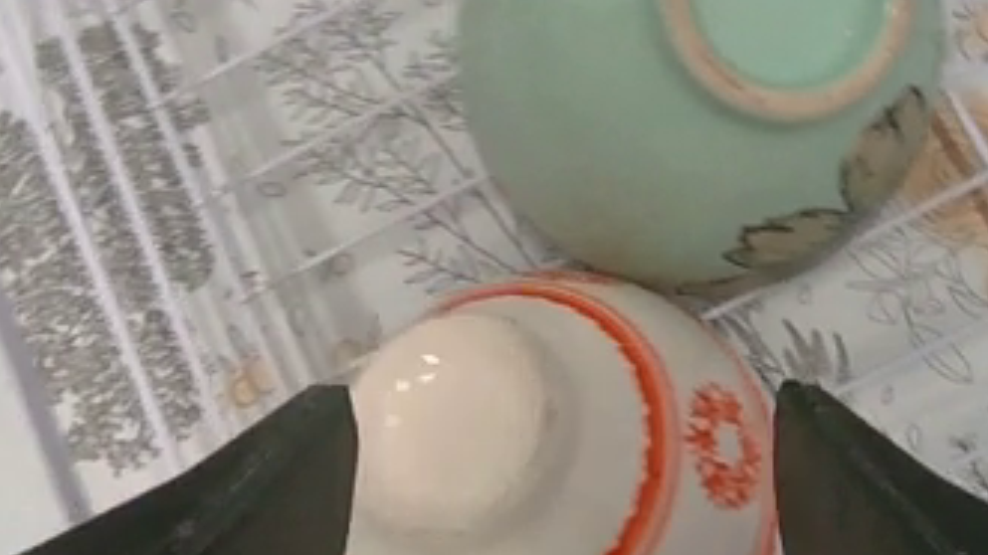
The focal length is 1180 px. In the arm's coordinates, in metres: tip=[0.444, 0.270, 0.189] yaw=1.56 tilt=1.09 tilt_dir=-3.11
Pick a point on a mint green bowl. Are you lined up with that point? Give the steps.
Mint green bowl: at (699, 16)
Going straight down, the gripper lands at: (595, 446)
Gap right in the image ≈ 0.021 m
Gap up in the image ≈ 0.087 m
Image right, in the arm's axes = (cos(yaw), sin(yaw)) = (cos(1.56), sin(1.56)) = (0.011, 1.000)
Image up, in the arm's axes = (-sin(yaw), cos(yaw)) = (-1.000, 0.011)
Move = gap right × image right + gap up × image up = 0.021 × (0.011, 1.000) + 0.087 × (-1.000, 0.011) = (-0.087, 0.022) m
Goal = tip + move = (0.444, 0.270) + (-0.087, 0.022) = (0.357, 0.292) m
Distance to move = √((-0.087)² + 0.022²) = 0.090 m
Lined up (within 0.02 m)? 0.090 ≥ 0.02, so no
